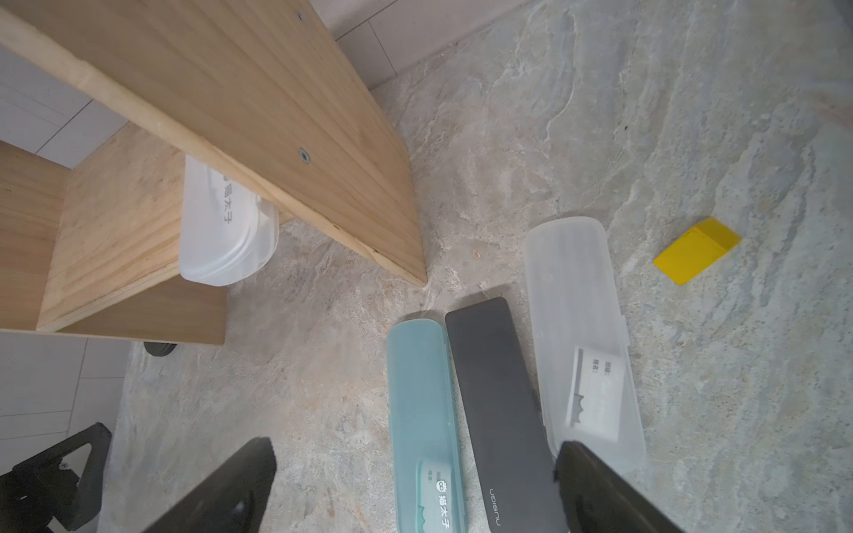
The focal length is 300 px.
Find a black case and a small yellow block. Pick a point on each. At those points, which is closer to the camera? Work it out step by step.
Black case: pixel (513, 458), depth: about 27.9 cm
Small yellow block: pixel (709, 239), depth: about 24.3 cm
Compare the depths: 24.3 < 27.9
Closer to the camera: small yellow block
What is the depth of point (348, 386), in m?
0.399
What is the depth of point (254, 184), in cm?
16.6
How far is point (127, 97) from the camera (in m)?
0.113
